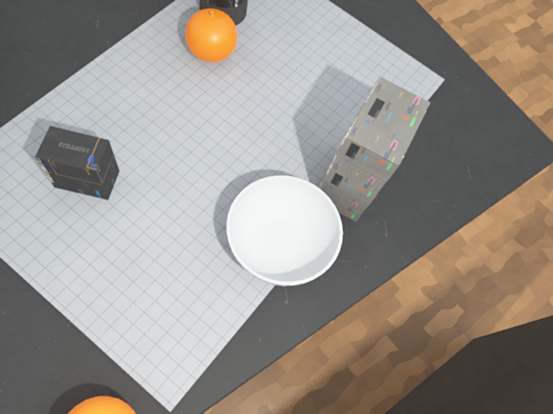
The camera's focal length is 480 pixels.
Question: Which is at less depth: the box at (78, 162) or the bowl at (284, 230)? Return JSON.
Answer: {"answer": "box"}

Question: depth check: the spot at pixel (90, 43) beyond the spot at pixel (96, 318)? Return JSON.
Answer: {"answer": true}

Question: How far is the spot at pixel (7, 83) from where the picture was taken (metres)? Return JSON.
Answer: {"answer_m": 0.664}

Question: Is the spot at pixel (301, 239) or is the spot at pixel (367, 123) the farther one from the camera? Return JSON.
Answer: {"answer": "spot at pixel (301, 239)"}

Question: Between the spot at pixel (102, 368) and the spot at pixel (150, 24), what's closest to the camera? Return JSON.
Answer: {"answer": "spot at pixel (102, 368)"}

